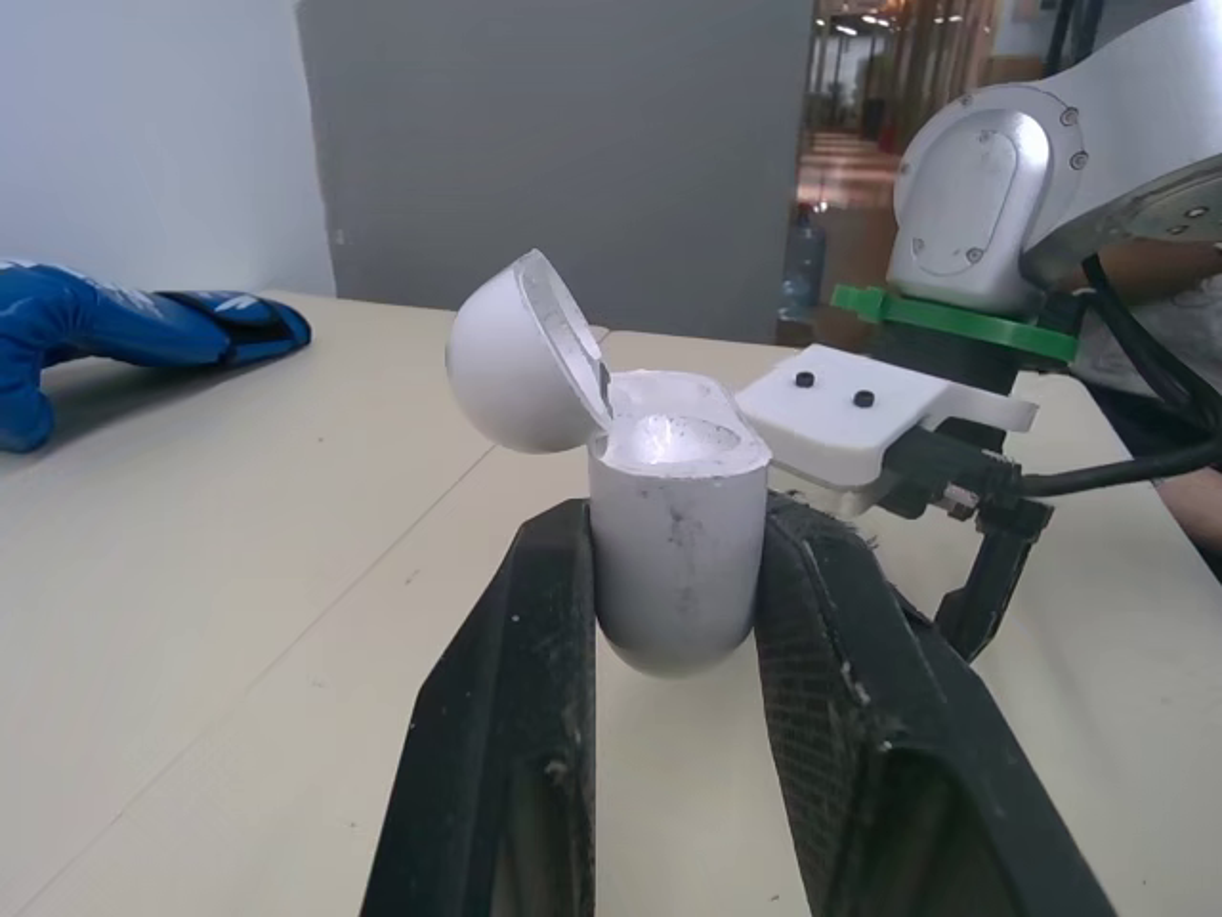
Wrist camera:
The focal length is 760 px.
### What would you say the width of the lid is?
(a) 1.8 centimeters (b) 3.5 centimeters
a

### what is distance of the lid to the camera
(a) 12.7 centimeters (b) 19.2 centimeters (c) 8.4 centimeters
c

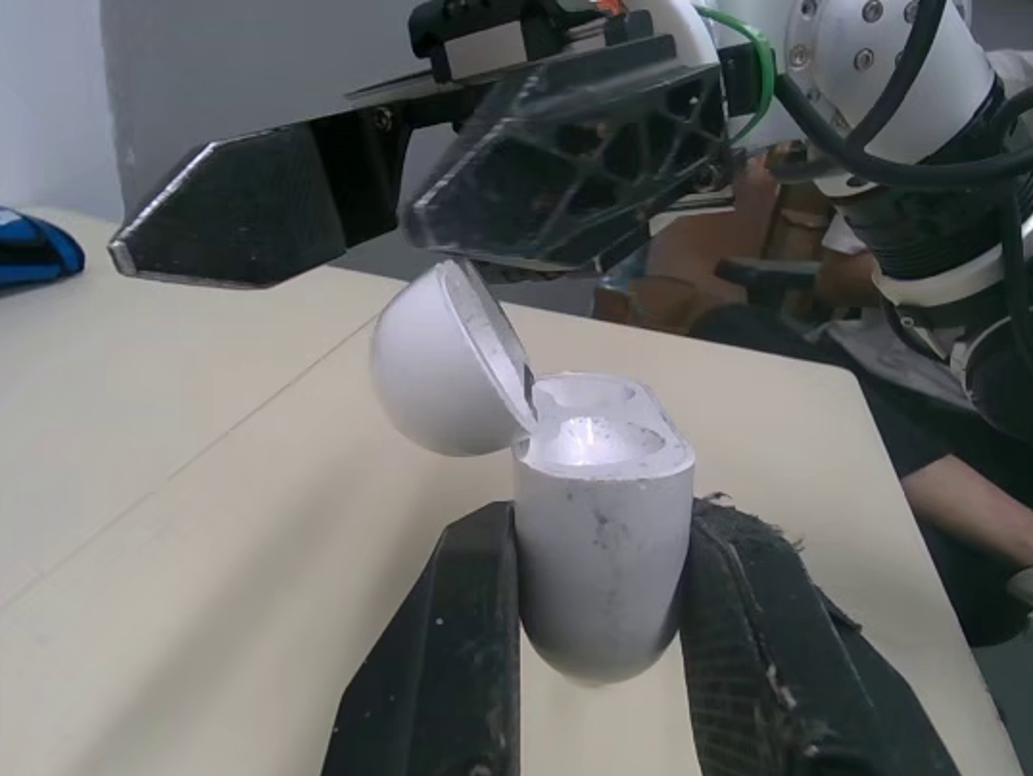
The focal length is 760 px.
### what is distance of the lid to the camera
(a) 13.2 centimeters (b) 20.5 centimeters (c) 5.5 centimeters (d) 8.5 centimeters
d

